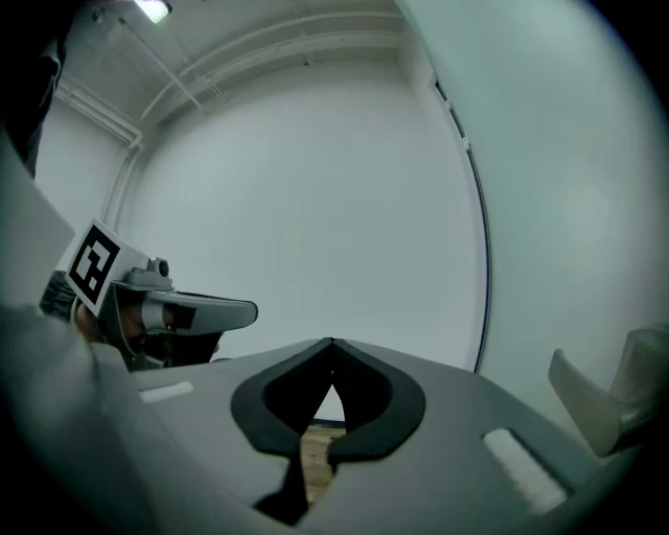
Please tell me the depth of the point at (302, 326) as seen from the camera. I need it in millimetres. Maybe 719 millimetres.
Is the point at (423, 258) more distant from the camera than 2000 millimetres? no
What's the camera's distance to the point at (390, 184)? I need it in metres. Maybe 0.696 metres.
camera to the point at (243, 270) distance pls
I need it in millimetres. It's roughly 766 millimetres from the lens.
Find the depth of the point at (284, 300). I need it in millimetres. About 734 millimetres.
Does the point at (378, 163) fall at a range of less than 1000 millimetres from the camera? yes
